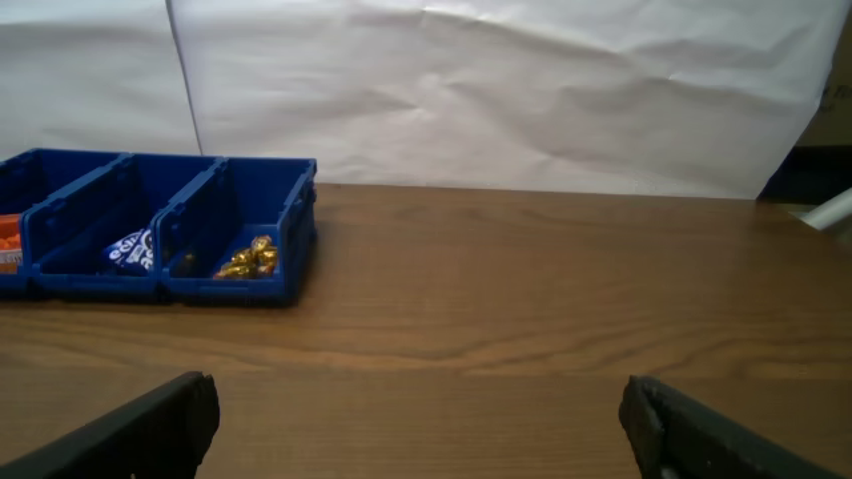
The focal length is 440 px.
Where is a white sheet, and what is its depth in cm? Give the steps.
Location: (646, 97)
Endpoints: (193, 99), (818, 99)
Apparent size = 818 - 193 = 625 px
True size ≈ 77.9 cm
Depth = focal length * true size / apparent size = 440 * 77.9 / 625 = 54.8 cm
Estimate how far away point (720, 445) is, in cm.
6.9
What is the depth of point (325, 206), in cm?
55.0
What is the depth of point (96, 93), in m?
0.537
